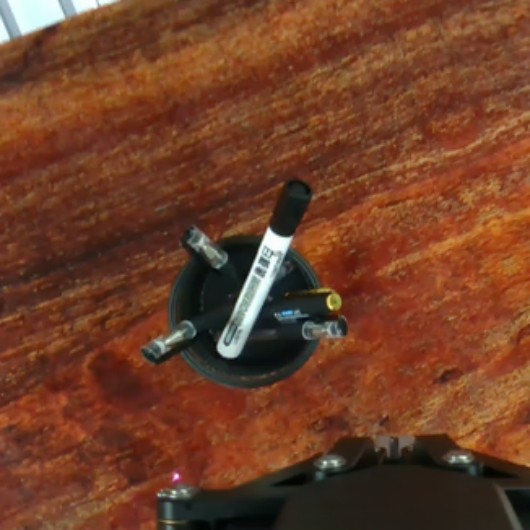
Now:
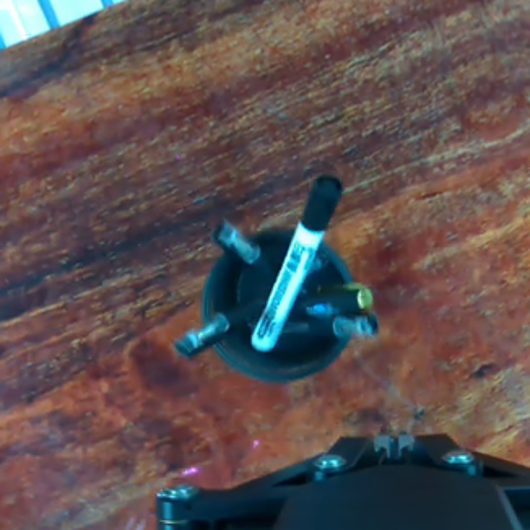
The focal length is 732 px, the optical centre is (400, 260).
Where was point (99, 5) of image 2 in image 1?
[62, 16]
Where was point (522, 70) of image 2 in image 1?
[480, 82]
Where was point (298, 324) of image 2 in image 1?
[264, 330]
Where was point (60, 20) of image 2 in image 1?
[22, 30]
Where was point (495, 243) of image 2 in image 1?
[456, 249]
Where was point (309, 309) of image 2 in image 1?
[277, 315]
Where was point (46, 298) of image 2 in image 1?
[2, 310]
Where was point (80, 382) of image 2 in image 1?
[37, 396]
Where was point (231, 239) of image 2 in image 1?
[199, 244]
